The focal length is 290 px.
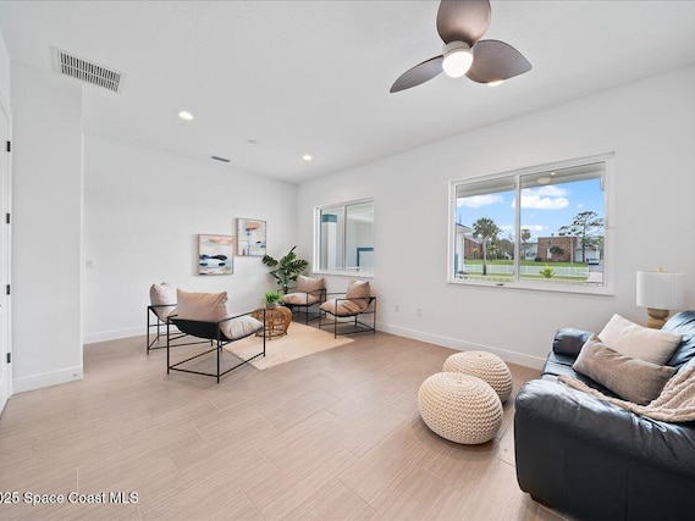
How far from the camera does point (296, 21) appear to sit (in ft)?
6.85

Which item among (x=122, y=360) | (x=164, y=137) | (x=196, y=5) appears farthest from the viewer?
(x=164, y=137)

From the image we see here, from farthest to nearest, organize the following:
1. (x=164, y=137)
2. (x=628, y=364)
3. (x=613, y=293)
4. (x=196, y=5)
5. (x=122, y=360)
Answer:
(x=164, y=137) → (x=122, y=360) → (x=613, y=293) → (x=196, y=5) → (x=628, y=364)

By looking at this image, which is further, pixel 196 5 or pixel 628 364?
pixel 196 5

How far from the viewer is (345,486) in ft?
5.20

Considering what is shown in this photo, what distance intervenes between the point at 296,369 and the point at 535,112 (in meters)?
3.95

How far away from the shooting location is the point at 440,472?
5.43 feet

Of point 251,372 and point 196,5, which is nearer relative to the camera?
point 196,5

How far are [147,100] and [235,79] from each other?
118 centimetres

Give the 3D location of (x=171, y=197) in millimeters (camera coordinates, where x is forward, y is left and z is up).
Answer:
(4955, 2883, 1051)

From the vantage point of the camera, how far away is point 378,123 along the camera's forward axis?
3.59m

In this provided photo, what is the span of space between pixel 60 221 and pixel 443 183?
4.29 m

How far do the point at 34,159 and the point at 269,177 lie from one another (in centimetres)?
366

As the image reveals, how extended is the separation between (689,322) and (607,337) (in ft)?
1.46

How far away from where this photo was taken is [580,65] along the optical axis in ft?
7.68

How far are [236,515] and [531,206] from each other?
3.84 meters

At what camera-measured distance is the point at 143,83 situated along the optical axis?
294cm

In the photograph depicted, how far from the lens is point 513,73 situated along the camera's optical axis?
6.35 feet

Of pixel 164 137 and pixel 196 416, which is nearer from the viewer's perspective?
pixel 196 416

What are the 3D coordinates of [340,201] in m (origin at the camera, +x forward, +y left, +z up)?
(5.66, 0.11, 1.15)

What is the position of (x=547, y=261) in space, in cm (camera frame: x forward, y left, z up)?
(320, -234, -2)

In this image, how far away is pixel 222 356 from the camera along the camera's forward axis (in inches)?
143

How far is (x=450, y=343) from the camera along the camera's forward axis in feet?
12.7
